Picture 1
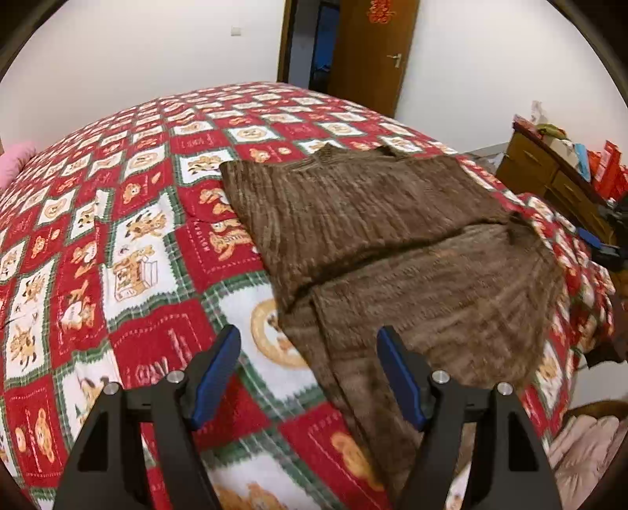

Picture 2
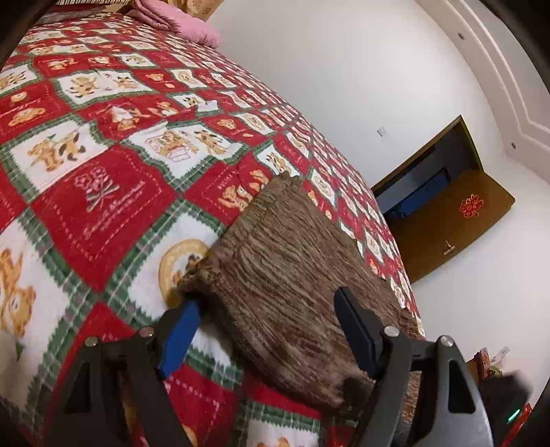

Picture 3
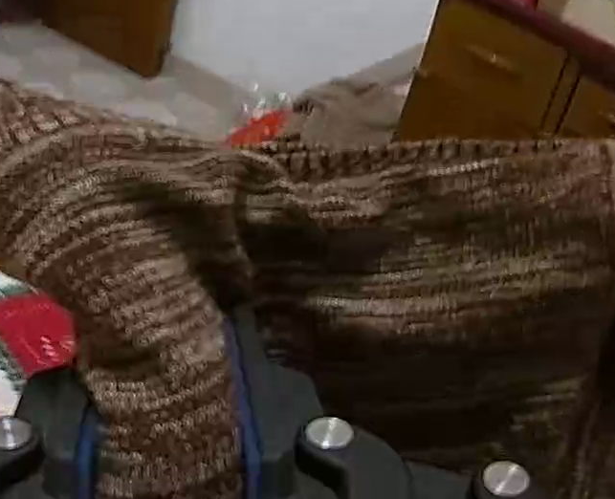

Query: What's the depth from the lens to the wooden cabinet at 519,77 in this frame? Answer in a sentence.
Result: In camera coordinates, the wooden cabinet at 519,77 has a depth of 40.1 inches.
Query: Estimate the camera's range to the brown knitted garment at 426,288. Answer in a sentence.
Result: The picture puts the brown knitted garment at 426,288 at a depth of 4.3 inches.
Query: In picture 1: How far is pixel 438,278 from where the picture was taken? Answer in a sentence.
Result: Pixel 438,278 is at a depth of 7.5 inches.
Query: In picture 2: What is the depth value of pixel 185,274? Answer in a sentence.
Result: Pixel 185,274 sits 4.6 inches from the camera.
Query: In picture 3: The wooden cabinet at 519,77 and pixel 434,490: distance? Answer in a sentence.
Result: Measured point to point, the wooden cabinet at 519,77 and pixel 434,490 are 42.5 inches apart.
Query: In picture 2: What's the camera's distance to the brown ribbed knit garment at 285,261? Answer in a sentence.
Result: In camera coordinates, the brown ribbed knit garment at 285,261 has a depth of 7.0 inches.
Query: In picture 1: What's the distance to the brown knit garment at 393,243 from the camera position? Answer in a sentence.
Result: The brown knit garment at 393,243 appears at a camera distance of 8.0 inches.
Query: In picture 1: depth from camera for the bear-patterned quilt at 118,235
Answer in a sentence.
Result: The scene depth at the bear-patterned quilt at 118,235 is 7.6 inches.
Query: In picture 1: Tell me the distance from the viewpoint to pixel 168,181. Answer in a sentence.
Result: The camera sees pixel 168,181 at a depth of 9.9 inches.
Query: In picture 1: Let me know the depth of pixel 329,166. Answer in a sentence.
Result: The distance from the camera to pixel 329,166 is 11.7 inches.
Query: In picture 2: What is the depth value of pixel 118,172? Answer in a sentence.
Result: The z-distance from the camera to pixel 118,172 is 4.7 inches.
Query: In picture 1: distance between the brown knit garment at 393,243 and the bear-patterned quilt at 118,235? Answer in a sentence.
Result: The bear-patterned quilt at 118,235 lies at a distance from the brown knit garment at 393,243 of about 10.8 inches.
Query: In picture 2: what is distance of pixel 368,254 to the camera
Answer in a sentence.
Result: Relative to the camera, pixel 368,254 sits at a depth of 16.1 inches.
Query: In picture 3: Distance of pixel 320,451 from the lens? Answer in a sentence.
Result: The camera is separated from pixel 320,451 by 2.9 inches.
